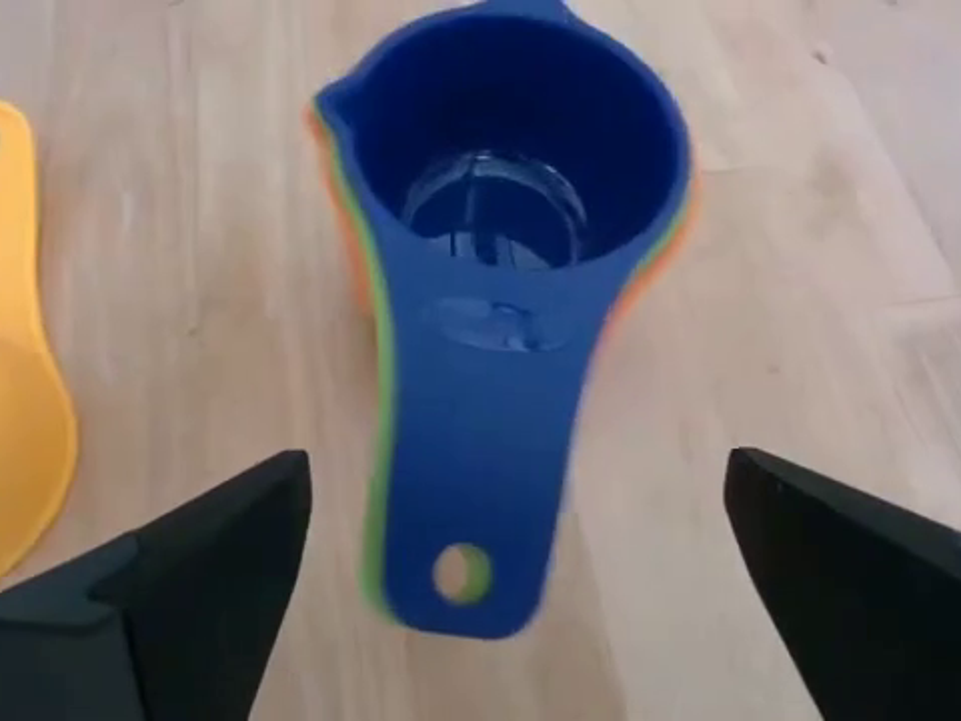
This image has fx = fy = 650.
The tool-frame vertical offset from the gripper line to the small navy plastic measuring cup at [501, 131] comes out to five centimetres up.
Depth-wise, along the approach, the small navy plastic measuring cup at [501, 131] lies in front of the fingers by eight centimetres.
